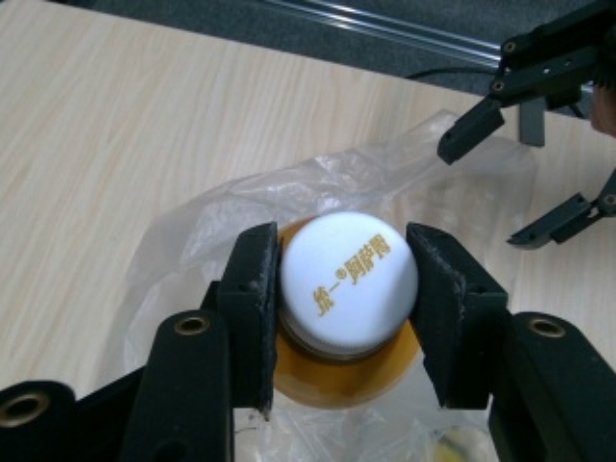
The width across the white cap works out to 1.2 inches.
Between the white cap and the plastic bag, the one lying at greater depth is the plastic bag.
